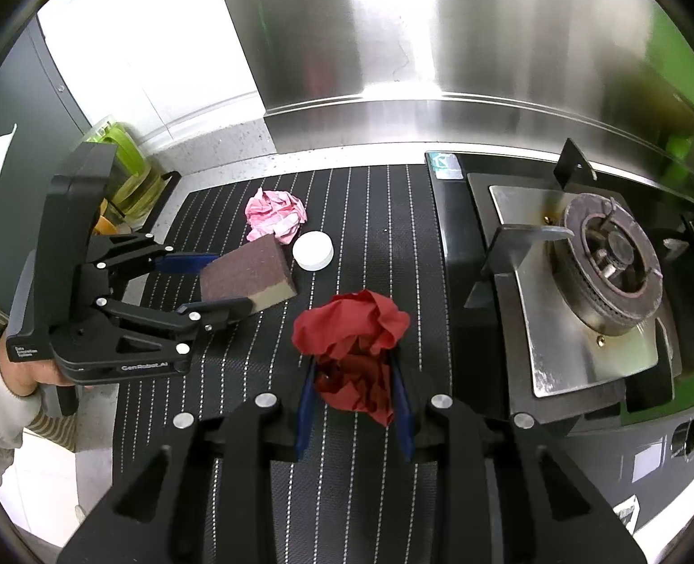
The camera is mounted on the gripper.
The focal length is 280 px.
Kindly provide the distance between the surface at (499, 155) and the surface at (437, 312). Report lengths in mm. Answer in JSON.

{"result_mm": 206}

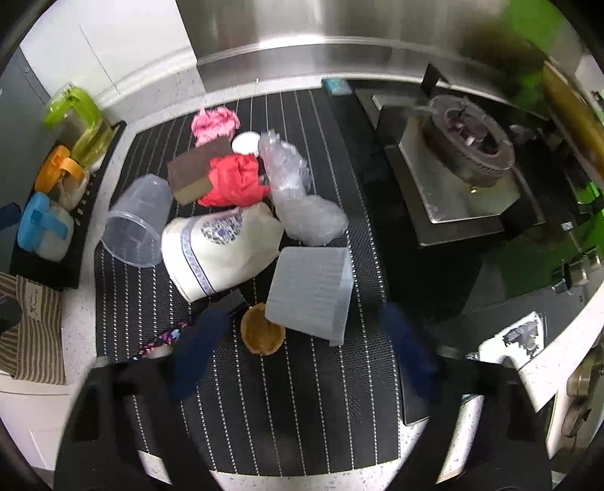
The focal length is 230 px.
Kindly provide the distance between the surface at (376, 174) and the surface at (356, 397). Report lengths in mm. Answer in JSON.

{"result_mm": 198}

